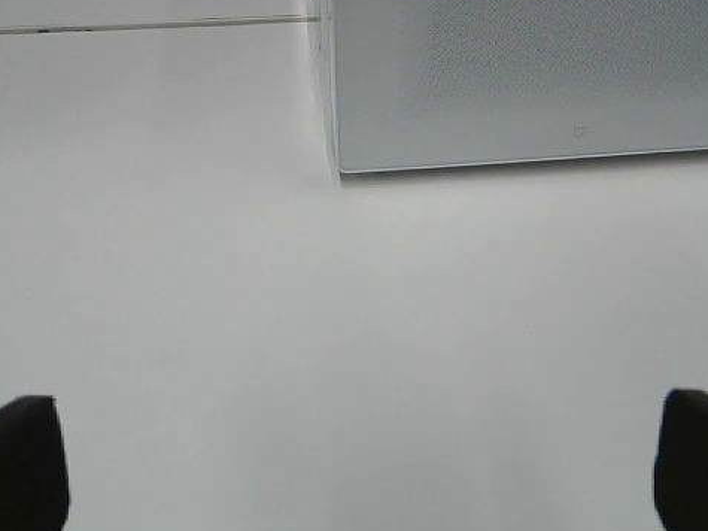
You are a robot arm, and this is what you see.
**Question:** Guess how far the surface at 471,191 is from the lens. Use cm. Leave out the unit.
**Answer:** 51.9

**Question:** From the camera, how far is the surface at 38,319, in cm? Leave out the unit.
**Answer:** 46.0

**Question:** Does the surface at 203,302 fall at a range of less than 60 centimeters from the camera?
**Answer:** Yes.

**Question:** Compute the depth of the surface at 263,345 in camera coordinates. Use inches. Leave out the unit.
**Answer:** 17.3

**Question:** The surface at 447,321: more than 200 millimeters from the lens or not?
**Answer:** Yes.

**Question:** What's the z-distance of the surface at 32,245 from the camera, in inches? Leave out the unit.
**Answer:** 19.8

